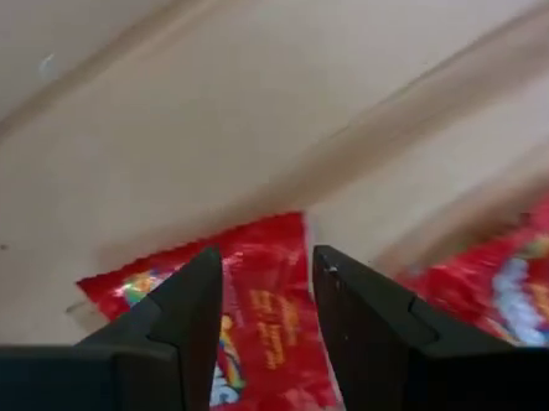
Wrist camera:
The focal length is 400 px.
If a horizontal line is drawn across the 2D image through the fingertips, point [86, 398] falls below it.
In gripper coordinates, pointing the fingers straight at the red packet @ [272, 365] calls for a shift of 0.1 inches right and 1.9 inches down.
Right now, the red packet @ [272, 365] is 2.0 inches from the gripper tips.
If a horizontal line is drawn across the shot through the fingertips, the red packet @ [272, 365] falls below it.
